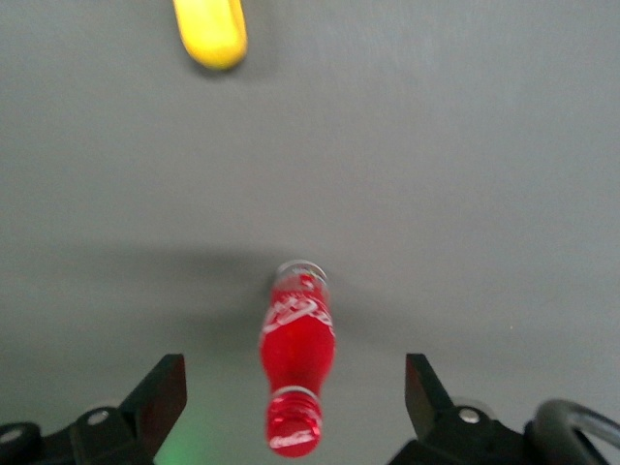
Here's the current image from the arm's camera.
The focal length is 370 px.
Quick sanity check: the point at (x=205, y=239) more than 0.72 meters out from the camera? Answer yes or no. no
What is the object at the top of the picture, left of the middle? It is a smooth yellow object with a rounded end, partly cut off by the top edge of the picture.
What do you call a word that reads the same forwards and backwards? A word that reads the same forwards and backwards is called a palindrome.
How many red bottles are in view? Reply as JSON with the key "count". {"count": 1}
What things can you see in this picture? I can see a red bottle with white lettering, part of a rounded yellow object, and two black gripper fingers over a grey surface.
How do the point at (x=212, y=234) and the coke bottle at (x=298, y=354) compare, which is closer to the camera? the coke bottle at (x=298, y=354)
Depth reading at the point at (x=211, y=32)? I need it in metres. 0.26 meters
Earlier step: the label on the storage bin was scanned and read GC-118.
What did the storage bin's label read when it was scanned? The storage bin's label read GC-118.
